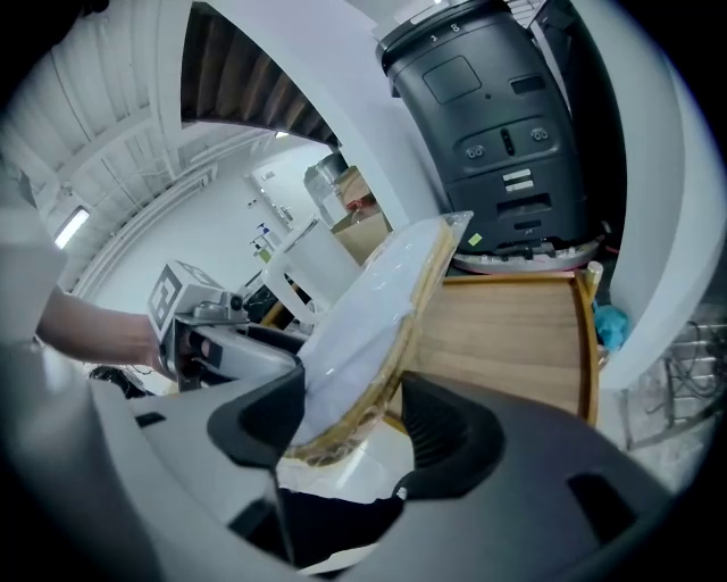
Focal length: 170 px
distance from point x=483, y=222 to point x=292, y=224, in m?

3.146 meters

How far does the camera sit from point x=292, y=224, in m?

3.017 meters

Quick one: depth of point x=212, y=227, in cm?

221.8 centimeters

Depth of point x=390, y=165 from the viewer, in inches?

22.6 inches

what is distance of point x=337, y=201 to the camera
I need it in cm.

130.3 centimeters

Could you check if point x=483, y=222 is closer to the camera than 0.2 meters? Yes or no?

no

